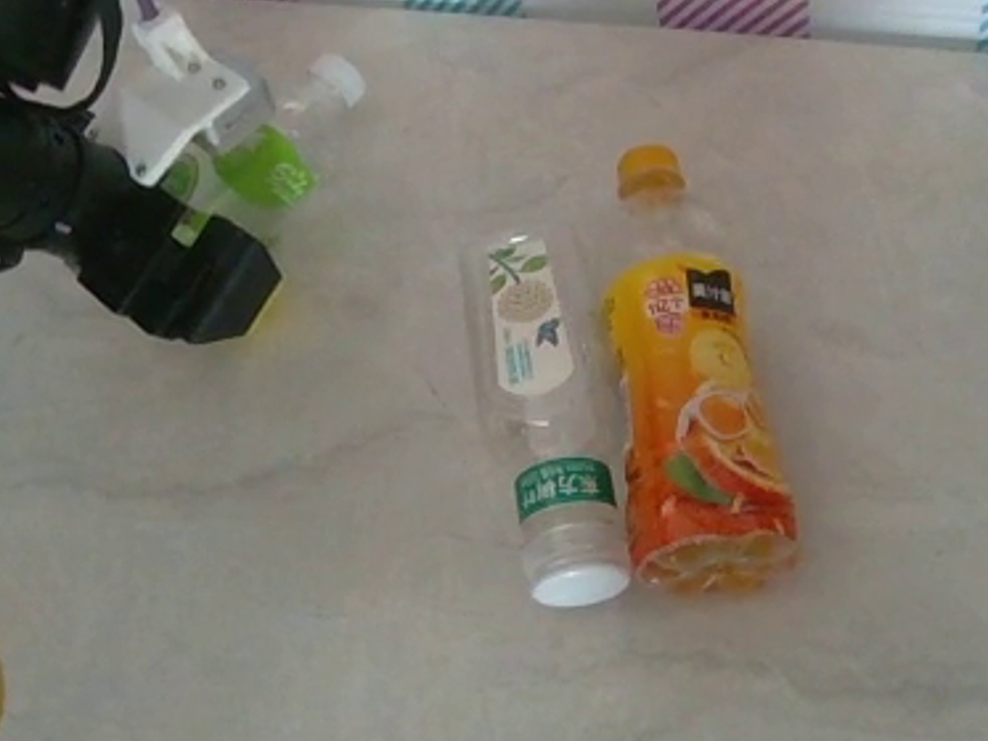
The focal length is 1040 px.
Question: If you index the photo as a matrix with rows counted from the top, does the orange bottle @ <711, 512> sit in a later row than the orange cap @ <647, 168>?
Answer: Yes.

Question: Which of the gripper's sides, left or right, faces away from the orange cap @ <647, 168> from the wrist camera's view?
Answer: Left.

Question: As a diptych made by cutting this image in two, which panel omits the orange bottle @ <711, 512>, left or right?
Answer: Left.

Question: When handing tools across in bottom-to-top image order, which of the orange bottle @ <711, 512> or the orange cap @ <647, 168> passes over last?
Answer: The orange cap.

